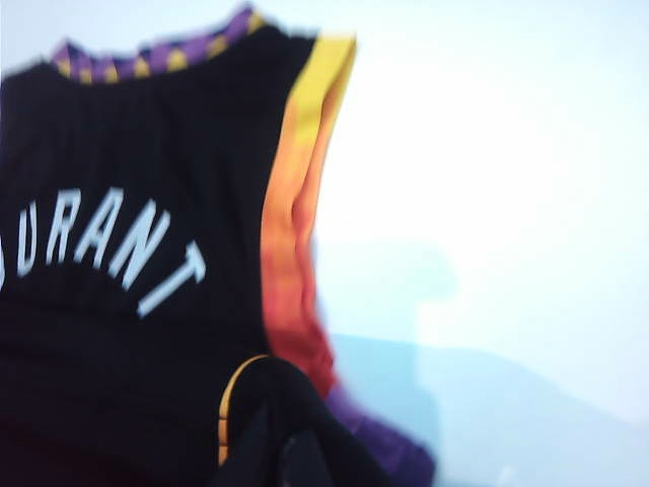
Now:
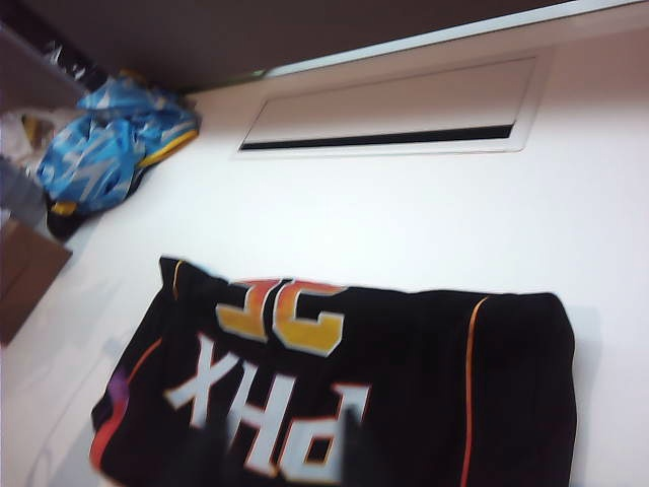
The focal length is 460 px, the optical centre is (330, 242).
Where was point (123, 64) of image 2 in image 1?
out of view
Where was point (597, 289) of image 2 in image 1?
[429, 39]
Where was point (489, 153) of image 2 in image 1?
out of view
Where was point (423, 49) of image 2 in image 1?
out of view
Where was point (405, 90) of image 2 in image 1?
out of view
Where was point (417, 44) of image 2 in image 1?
out of view
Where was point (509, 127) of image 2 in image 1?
out of view
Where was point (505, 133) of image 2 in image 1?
out of view
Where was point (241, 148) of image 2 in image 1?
out of view
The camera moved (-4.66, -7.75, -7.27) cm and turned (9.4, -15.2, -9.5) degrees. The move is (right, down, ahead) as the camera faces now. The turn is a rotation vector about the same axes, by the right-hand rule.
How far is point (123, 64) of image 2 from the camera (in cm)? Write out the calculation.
Match in image 1: out of view, so can't triangulate
Depth ≈ 80.3 cm
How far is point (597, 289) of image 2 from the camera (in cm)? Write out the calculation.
Match in image 1: (429, 39)
Lens distortion: small
Without the rotation = (429, 39) rotated by (-9.4, 15.2, 9.5) degrees = (587, 138)
Shift in y = 138 - 289 = -151 px
Pixels from centre = 138 - 242 = -104 px
Depth = (focal length · move down - pixels from centre · move ahead) / shift = (460 · (-7.75) - (-104) · (-7.27)) / (-151) = (-3565 - 756.08) / (-151) = -4321.08 / (-151) = 28.6 cm
